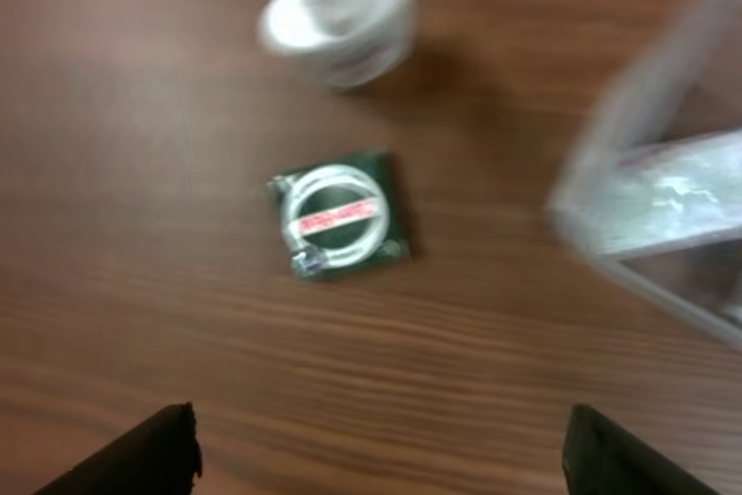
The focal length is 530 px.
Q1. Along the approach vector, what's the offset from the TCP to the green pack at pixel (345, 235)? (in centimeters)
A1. 19.6

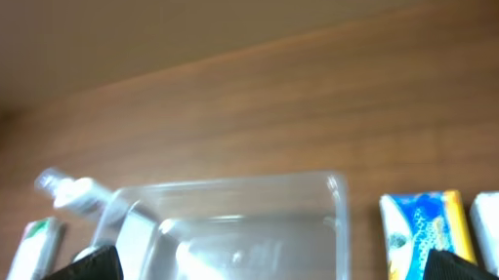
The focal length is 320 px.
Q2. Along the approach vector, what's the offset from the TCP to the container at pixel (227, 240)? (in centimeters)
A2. 27.9

